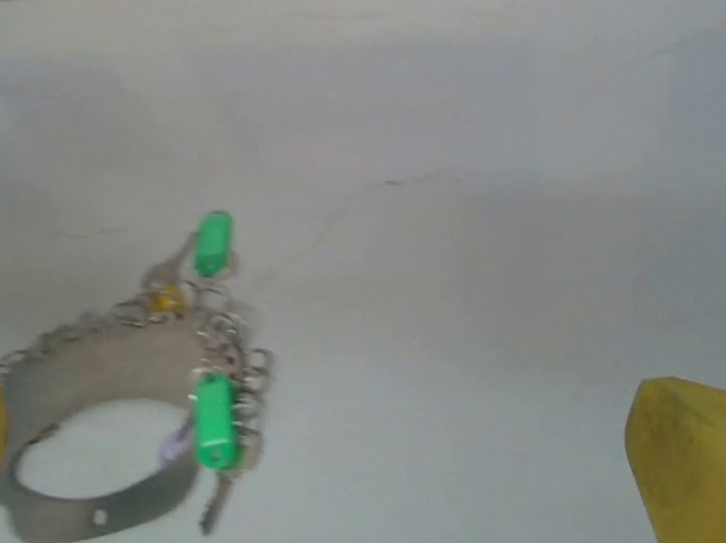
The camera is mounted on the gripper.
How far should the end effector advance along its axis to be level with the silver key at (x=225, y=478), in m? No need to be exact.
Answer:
0.15 m in the pointing direction.
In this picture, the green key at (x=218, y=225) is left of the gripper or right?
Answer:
Left, as far as I can tell.
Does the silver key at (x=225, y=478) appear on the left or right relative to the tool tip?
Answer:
It's left for the silver key at (x=225, y=478).
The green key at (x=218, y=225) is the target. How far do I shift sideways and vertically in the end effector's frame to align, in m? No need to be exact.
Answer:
Move the gripper 0.06 m to the left and 0.14 m down.
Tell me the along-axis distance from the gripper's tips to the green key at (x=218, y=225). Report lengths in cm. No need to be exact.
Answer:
Approximately 29 cm.
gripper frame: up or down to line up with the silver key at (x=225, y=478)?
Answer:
Shift down.
